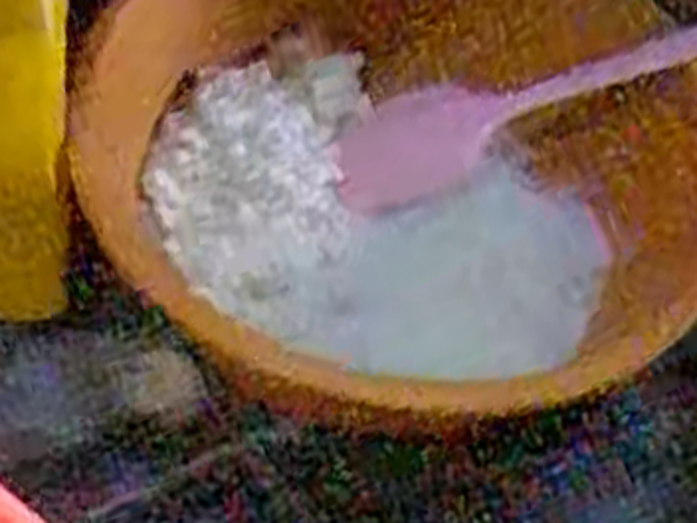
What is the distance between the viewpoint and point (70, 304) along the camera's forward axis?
2.292ft

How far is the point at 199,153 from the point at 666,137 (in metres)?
0.21

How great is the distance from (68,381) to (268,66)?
177 mm

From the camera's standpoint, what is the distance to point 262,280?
0.71m

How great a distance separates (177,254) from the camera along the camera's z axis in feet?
2.31

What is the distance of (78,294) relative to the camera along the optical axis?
2.293ft

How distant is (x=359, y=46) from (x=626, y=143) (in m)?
0.13

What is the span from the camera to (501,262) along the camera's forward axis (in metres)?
0.71

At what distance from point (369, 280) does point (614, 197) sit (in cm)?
11.7

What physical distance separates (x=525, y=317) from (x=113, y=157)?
20.2cm

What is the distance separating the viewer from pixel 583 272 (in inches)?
27.98

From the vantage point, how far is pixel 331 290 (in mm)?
717

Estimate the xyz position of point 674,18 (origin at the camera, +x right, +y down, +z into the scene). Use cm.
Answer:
(15.2, -11.4, 73.9)

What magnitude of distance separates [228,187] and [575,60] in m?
0.18

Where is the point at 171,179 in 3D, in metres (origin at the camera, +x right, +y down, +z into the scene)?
(-0.082, -0.038, 0.710)

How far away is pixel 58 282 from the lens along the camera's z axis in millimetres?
694

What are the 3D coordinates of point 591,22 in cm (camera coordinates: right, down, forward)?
(11.4, -11.3, 74.0)

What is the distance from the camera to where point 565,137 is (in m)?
0.71
